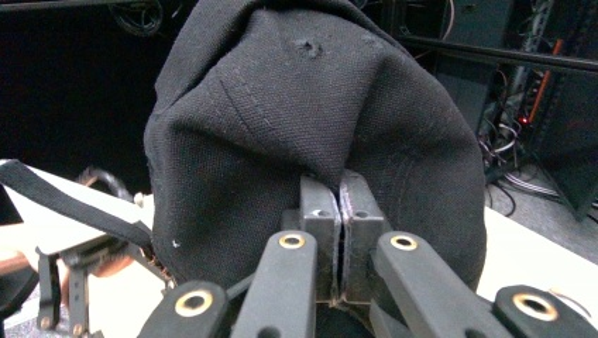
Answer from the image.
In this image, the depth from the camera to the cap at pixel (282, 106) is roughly 9.3 cm.
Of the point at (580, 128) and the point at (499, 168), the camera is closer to the point at (580, 128).
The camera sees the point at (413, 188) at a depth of 12.6 cm.
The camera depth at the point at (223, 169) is 9.9 cm.
